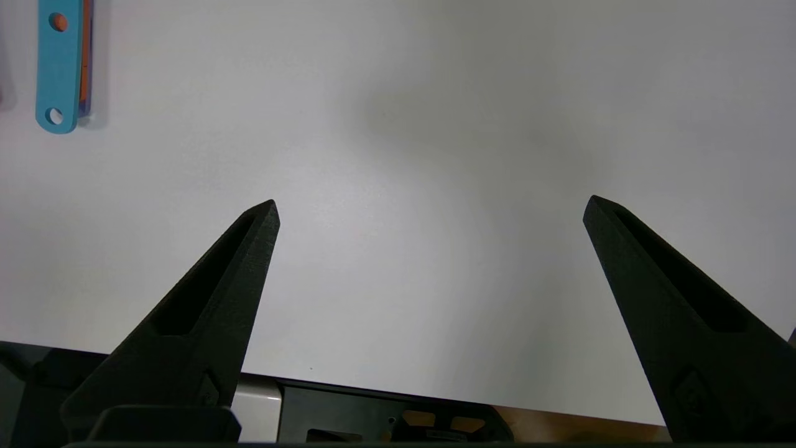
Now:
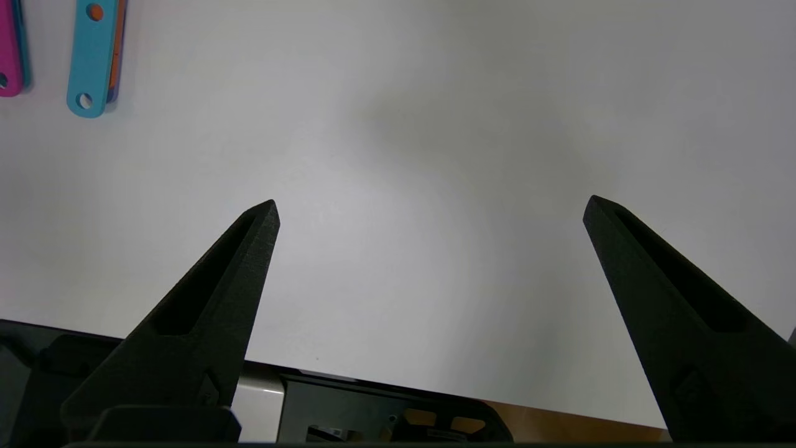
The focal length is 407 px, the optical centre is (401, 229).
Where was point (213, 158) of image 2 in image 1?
[194, 170]
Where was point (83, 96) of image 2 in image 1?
[53, 111]
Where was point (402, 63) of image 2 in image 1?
[386, 65]
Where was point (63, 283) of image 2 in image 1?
[47, 302]
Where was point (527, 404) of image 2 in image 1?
[525, 406]
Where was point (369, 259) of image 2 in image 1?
[359, 268]
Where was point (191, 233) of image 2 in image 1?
[175, 248]
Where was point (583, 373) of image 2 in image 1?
[581, 374]
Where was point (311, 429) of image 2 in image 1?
[312, 431]
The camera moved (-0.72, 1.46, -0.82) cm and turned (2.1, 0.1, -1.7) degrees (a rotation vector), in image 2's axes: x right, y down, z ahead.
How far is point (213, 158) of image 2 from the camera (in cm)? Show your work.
Same point in image 1: (194, 170)
Lens distortion: small
Corrected for the turn = (194, 170) rotated by (-2.1, -0.1, 1.7) degrees = (196, 179)
Parallax in y = 179 - 158 = 21 px
Pixels from centre = 179 - 229 = -50 px
Depth = (focal length · move down - pixels from centre · move ahead) / parallax = (407 · 1.46 - (-50) · (-0.82)) / 21 = (594.22 - 41) / 21 = 553.22 / 21 = 26.3 cm
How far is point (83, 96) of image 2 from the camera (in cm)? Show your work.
Same point in image 1: (53, 111)
Lens distortion: small
Corrected for the turn = (53, 111) rotated by (-2.1, -0.1, 1.7) degrees = (59, 117)
Parallax in x = 59 - 83 = -24 px
Pixels from centre = 59 - 401 = -342 px
Depth = (focal length · move right - pixels from centre · move ahead) / parallax = (407 · (-0.72) - (-342) · (-0.82)) / (-24) = (-293.04 - 280.44) / (-24) = -573.48 / (-24) = 23.9 cm
